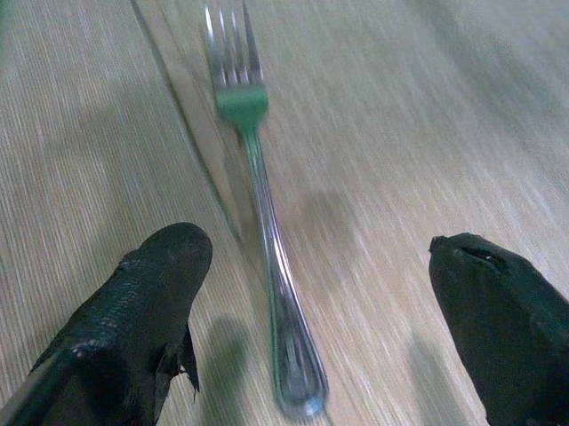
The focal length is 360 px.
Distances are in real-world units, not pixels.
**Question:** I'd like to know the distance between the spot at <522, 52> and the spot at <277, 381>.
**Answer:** ~226mm

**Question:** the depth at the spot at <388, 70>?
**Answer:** ~203mm

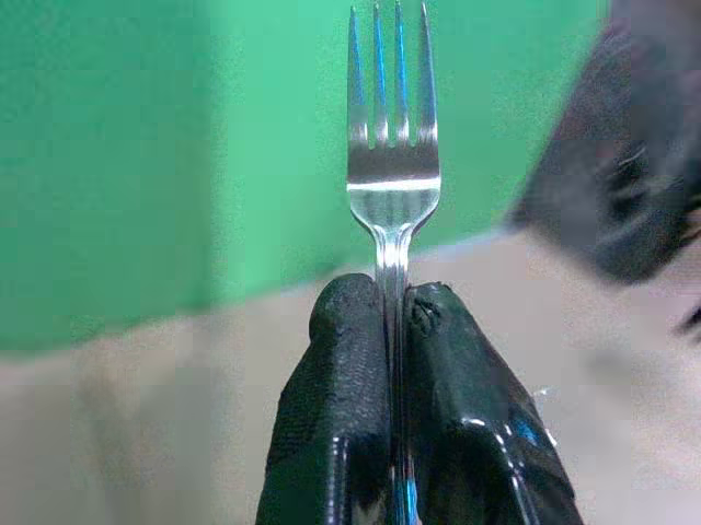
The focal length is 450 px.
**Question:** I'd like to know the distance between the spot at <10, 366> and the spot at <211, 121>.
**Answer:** ~173mm

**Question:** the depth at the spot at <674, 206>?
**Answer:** ~808mm

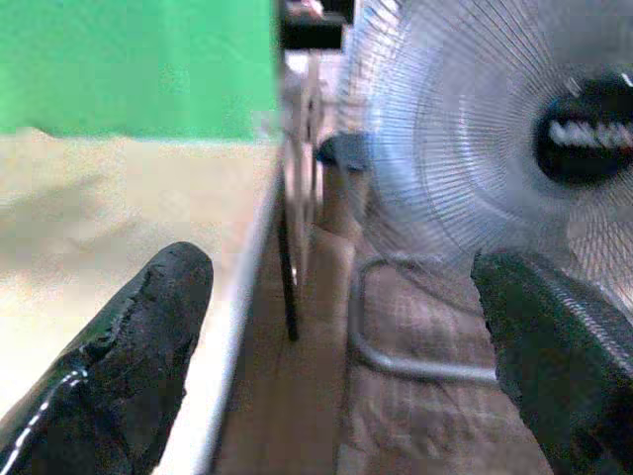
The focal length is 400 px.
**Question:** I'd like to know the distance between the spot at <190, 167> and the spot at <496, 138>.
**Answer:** ~277mm

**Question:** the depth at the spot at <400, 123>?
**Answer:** ~399mm

